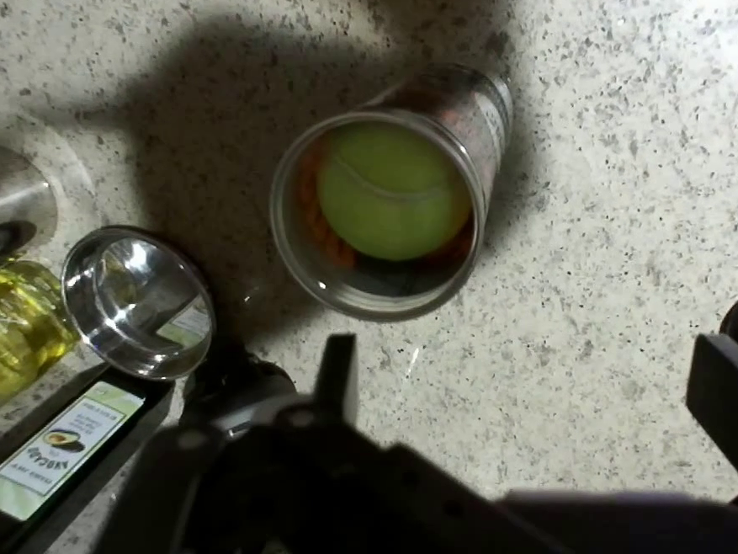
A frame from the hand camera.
<question>Please tell me the depth of the spot at pixel (305,152) as seen from the camera. Report lengths in mm. Answer in a sentence.</question>
<answer>The spot at pixel (305,152) has a depth from the camera of 217 mm.</answer>
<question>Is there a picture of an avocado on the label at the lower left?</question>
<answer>Yes, the label shows a picture of a cut avocado.</answer>
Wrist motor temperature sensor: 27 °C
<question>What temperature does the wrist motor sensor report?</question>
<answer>The wrist motor sensor reports 27 °C.</answer>
<question>The yellow-green tennis ball at (391,191) and the spot at pixel (615,466): distance (mm)? Answer in a sentence.</question>
<answer>The vector from the yellow-green tennis ball at (391,191) to the spot at pixel (615,466) has a length of 361 mm.</answer>
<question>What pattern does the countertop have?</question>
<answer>The countertop is pale with scattered grey and dark speckles.</answer>
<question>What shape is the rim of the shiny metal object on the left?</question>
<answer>The rim of the shiny metal object is round.</answer>
